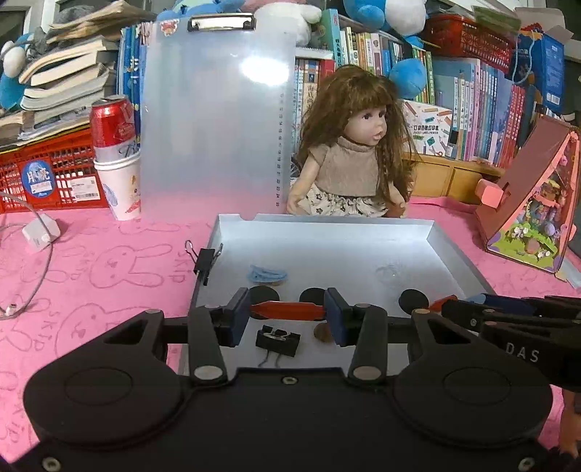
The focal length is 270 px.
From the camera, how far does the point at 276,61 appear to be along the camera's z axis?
335mm

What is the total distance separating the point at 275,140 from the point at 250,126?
4.1 centimetres

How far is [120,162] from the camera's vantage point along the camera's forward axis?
1.035 ft

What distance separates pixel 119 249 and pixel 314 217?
25.9cm

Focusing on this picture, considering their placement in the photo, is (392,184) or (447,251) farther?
(392,184)

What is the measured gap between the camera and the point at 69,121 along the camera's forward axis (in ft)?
0.966

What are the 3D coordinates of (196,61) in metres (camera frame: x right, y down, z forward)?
(-0.134, -0.243, 0.322)

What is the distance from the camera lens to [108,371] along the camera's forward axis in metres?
0.050

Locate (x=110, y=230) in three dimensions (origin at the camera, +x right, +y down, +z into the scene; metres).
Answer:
(-0.264, 0.002, 0.339)

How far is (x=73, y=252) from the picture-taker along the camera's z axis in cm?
28.4

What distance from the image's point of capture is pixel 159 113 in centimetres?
33.8

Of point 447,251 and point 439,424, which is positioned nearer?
point 439,424

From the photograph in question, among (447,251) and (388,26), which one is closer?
(447,251)

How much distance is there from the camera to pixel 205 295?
242 millimetres

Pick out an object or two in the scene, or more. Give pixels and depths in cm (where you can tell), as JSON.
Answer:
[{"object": "silver tray", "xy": [327, 222], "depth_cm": 34.2}, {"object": "flat red clip", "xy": [287, 310]}, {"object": "red basket", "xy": [47, 171]}, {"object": "black binder clip", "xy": [278, 340], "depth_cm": 20.2}, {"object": "paper cup", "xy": [120, 188], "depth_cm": 33.6}, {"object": "doll", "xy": [354, 153], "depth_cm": 36.5}]

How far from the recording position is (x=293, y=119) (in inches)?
14.17

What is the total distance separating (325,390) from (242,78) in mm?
385

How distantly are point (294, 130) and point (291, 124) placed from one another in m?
0.021
